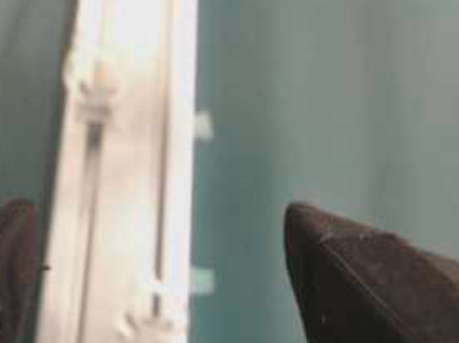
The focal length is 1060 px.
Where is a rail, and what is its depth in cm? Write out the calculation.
Pixel: (106, 328)
Edges: (50, 219), (191, 224)
Size in the image = √((191 - 50)² + (224 - 219)²) = 141 px
Actual size ≈ 6.2 cm
Depth = focal length × actual size / size in the image = 1060 × 6.2 / 141 = 46.6 cm
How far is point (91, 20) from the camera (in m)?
0.54
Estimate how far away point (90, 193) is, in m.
0.47
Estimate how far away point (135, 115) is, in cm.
50.3
